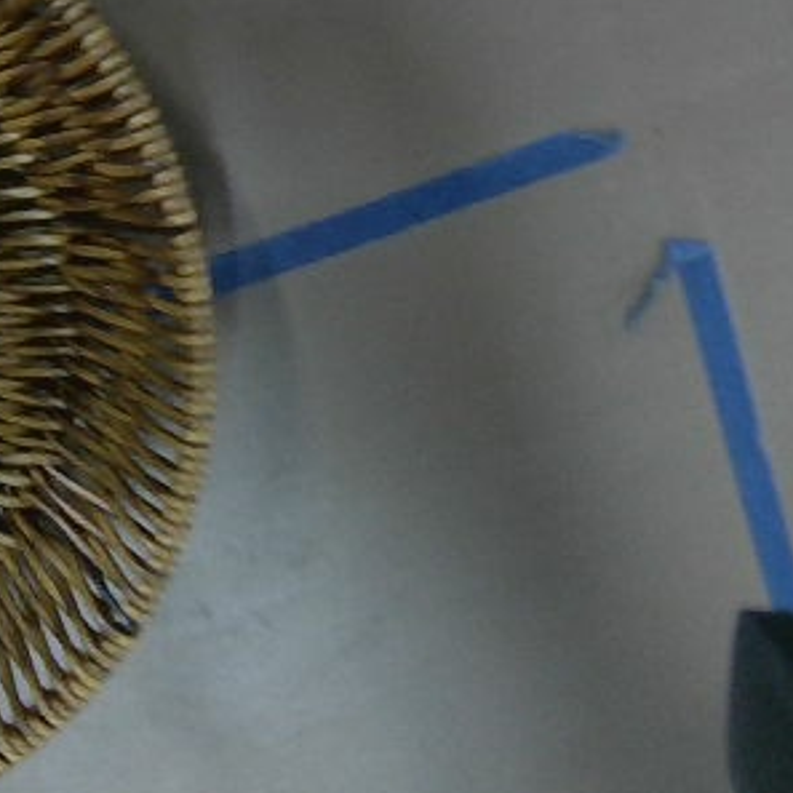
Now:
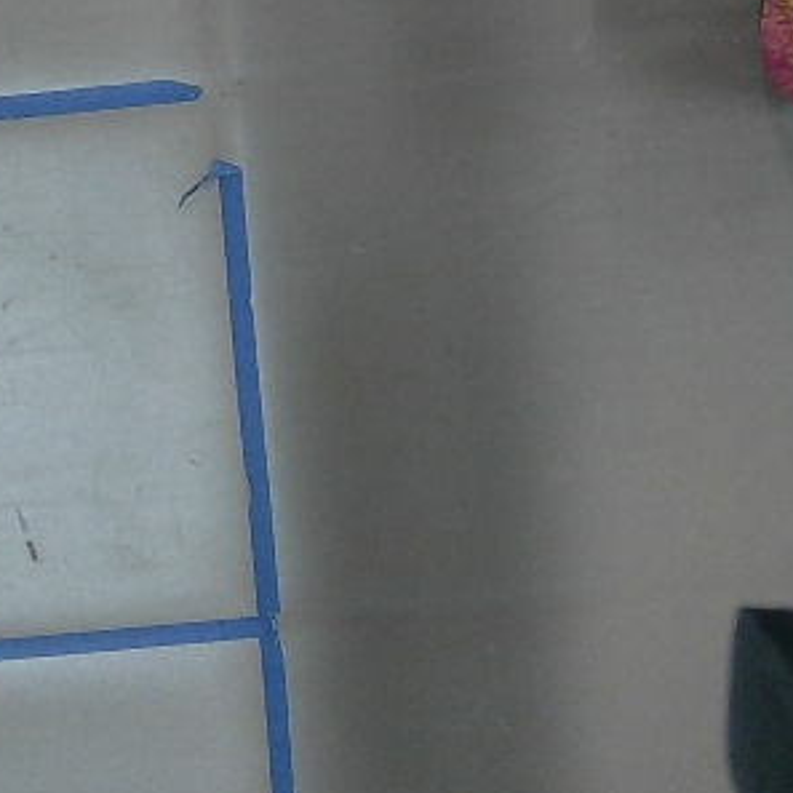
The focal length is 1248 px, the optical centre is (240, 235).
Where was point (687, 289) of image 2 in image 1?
out of view
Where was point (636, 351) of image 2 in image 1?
out of view
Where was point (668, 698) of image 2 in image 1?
out of view
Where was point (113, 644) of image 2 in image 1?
out of view
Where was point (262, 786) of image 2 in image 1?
out of view
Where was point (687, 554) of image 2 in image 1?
out of view
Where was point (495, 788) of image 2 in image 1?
out of view
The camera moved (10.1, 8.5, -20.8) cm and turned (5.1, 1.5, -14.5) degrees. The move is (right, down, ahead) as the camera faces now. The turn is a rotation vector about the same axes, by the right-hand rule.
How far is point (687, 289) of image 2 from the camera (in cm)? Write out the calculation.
Same point in image 1: out of view, so can't triangulate
Estimated depth ≈ 53.0 cm
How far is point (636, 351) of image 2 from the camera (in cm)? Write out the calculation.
Same point in image 1: out of view, so can't triangulate
Estimated depth ≈ 53.4 cm
